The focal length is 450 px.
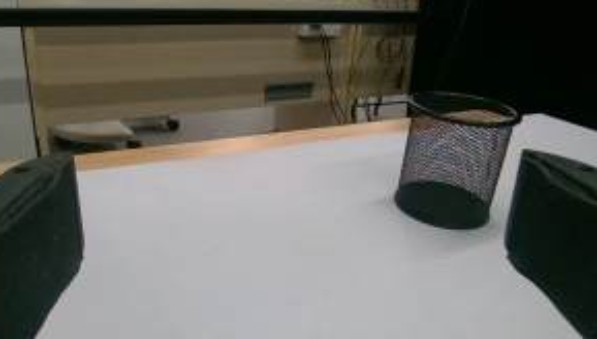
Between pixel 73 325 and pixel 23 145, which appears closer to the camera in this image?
pixel 73 325

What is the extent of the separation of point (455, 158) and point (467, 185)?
2.7 centimetres

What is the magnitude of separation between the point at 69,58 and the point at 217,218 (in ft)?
3.894

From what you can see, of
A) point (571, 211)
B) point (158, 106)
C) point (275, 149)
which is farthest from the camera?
point (158, 106)

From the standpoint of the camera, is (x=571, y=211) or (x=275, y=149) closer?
(x=571, y=211)

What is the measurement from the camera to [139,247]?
332 mm

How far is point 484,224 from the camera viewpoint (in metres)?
0.418

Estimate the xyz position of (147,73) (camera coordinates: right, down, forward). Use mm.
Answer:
(-509, -324, 1448)

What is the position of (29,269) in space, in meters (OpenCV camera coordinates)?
(-0.043, 0.016, 0.068)

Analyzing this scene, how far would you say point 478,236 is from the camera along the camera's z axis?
1.309 feet

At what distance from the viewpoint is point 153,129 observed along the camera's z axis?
222.1 centimetres

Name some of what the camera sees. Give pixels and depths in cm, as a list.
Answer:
- cup (457, 160): 38.1 cm

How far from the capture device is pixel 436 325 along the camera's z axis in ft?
0.964

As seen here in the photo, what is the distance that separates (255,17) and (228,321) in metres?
1.081

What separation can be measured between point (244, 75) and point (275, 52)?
14.4 centimetres

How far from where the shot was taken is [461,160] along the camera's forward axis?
380mm

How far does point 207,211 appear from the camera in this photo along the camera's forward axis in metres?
0.390

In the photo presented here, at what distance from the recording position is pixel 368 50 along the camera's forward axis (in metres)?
1.832
